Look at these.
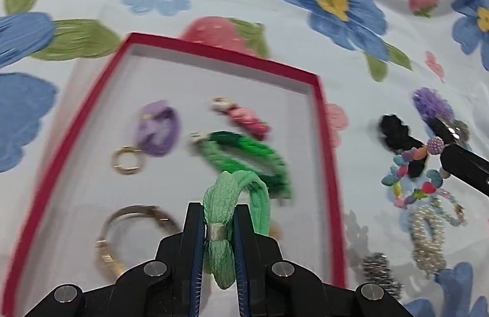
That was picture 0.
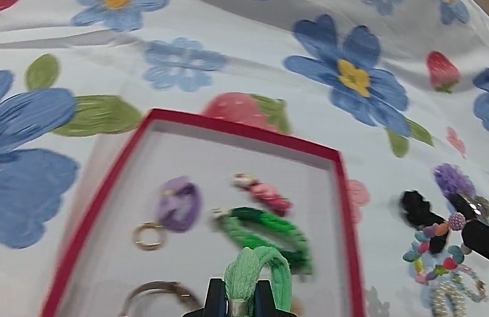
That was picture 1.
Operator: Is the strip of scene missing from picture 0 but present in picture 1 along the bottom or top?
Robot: top
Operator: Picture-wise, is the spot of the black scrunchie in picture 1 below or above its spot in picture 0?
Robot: below
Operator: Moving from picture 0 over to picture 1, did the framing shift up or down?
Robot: up
